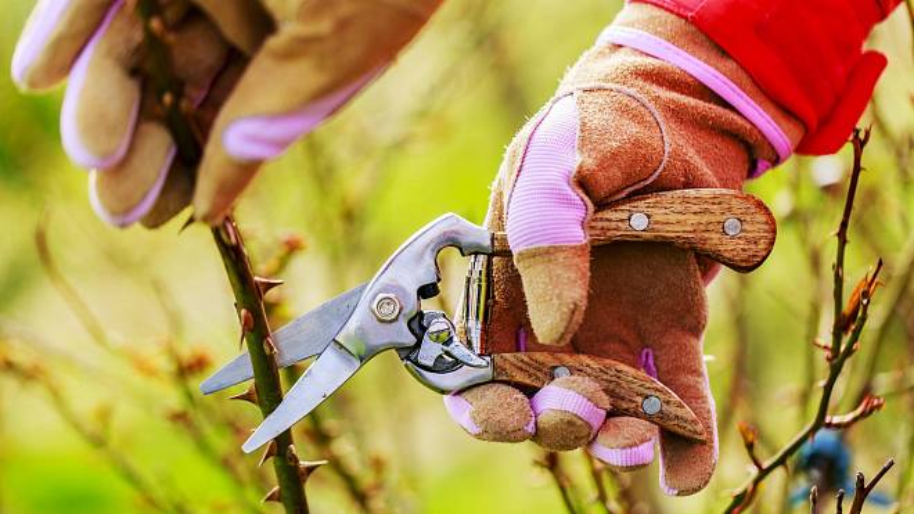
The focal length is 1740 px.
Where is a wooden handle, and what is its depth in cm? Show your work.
Location: (687, 225)
Edges: (496, 233), (776, 227)
Span in the image = √((776 − 496)² + (233 − 227)²) = 280 px
Actual span ≈ 9.1 cm
Depth = focal length × actual span / span in the image = 1740 × 9.1 / 280 = 56.5 cm
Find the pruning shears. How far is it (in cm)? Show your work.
Location: (459, 348)
Edges: (201, 385), (770, 244)
Span in the image = √((770 − 201)² + (385 − 244)²) = 586 px
Actual span ≈ 19.2 cm
Depth = focal length × actual span / span in the image = 1740 × 19.2 / 586 = 57.0 cm
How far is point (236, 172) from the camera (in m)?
0.502
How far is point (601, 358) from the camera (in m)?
0.576
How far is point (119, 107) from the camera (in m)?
0.507
